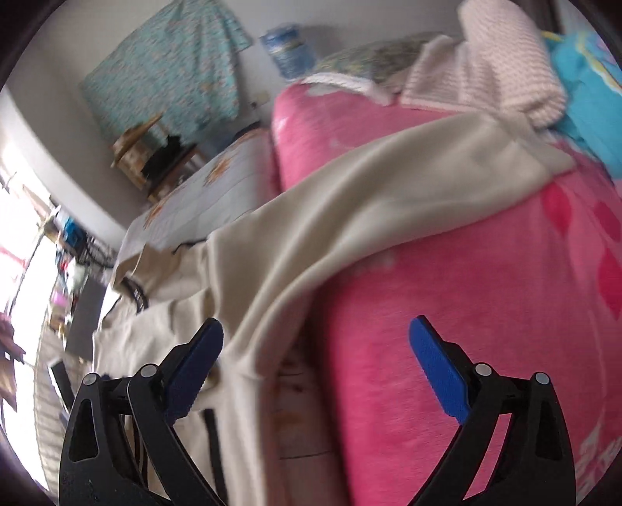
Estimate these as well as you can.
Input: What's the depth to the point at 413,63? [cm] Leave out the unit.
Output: 29.9
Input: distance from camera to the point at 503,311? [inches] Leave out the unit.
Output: 4.4
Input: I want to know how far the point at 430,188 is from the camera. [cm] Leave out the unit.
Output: 17.9
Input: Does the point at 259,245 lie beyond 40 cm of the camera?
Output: no
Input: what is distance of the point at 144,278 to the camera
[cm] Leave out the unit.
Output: 32.7
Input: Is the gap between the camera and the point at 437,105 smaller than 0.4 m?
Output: yes
